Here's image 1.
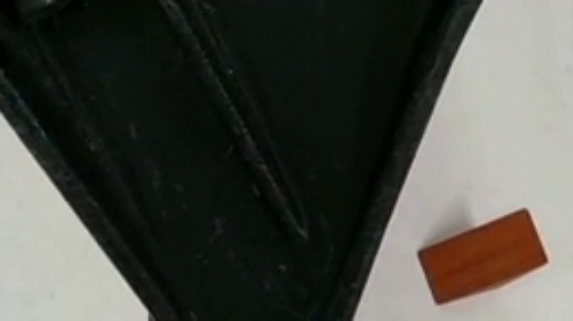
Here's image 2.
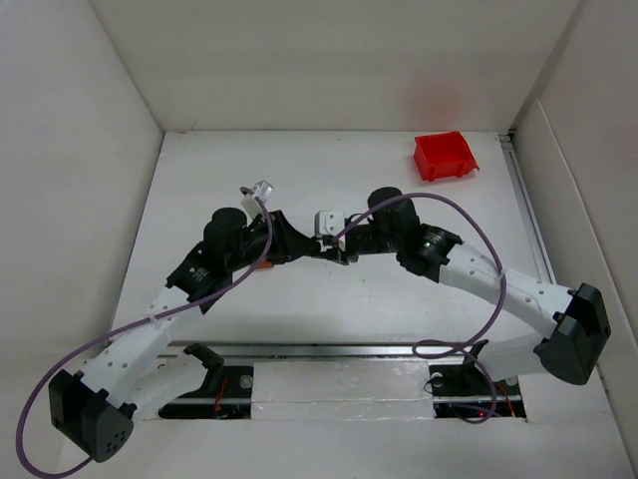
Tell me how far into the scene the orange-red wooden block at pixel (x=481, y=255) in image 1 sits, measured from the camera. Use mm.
Approx. 426 mm
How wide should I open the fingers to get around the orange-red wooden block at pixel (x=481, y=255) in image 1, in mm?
Approx. 32 mm
